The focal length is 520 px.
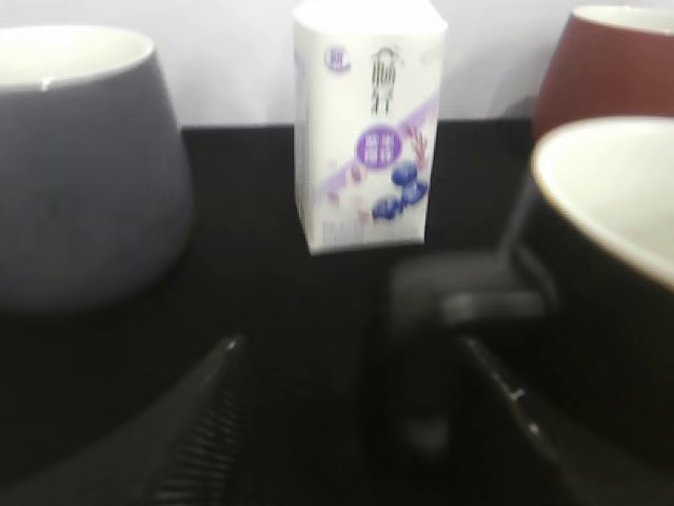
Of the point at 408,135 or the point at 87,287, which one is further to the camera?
the point at 408,135

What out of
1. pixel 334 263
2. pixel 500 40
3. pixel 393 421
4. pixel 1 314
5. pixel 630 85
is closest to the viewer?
pixel 393 421

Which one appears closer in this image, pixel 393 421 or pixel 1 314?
pixel 393 421

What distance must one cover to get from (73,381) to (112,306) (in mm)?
34

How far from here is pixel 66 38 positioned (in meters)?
0.20

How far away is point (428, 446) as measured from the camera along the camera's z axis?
0.462 feet

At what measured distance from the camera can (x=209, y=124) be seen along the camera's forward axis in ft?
1.13

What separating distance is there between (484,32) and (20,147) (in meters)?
0.29

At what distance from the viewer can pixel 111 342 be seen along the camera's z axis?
172mm

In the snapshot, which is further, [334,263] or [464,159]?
[464,159]

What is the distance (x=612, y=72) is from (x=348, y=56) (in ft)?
0.53

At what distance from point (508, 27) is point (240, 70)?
179mm

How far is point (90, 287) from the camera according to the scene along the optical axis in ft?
0.57

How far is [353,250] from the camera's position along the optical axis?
8.81 inches

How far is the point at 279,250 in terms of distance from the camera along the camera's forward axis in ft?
0.73

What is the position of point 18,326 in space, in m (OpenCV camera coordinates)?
(-0.108, 0.031, 0.177)

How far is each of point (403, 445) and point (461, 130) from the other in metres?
0.26

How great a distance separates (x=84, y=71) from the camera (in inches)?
7.95

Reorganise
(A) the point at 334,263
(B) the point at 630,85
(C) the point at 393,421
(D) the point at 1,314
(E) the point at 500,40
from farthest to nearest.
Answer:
(E) the point at 500,40 > (B) the point at 630,85 > (A) the point at 334,263 > (D) the point at 1,314 > (C) the point at 393,421

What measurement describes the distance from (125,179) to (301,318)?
0.07m

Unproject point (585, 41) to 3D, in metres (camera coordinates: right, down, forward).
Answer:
(0.131, -0.103, 0.277)

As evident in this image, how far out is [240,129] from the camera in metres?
0.34

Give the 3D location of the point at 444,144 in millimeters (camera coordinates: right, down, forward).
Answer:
(69, -58, 333)
